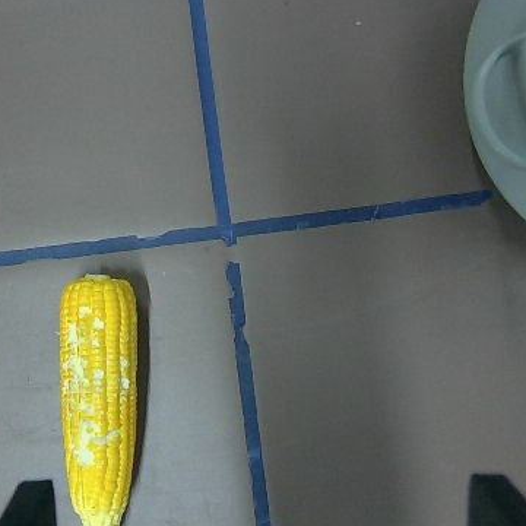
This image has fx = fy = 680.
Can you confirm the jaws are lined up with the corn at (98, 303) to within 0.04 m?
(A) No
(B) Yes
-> (A) No
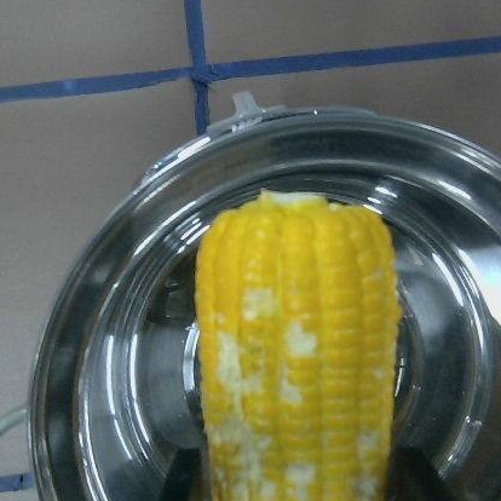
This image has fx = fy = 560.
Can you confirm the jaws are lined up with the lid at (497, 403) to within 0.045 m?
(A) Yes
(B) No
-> (B) No
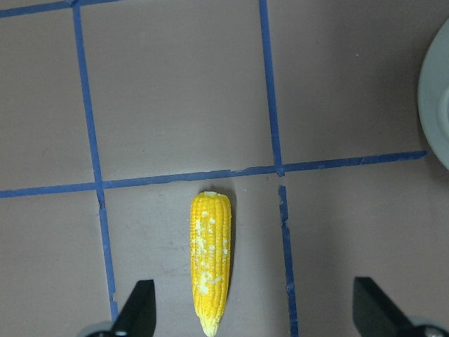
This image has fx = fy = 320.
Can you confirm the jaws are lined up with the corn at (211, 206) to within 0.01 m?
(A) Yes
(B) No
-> (B) No
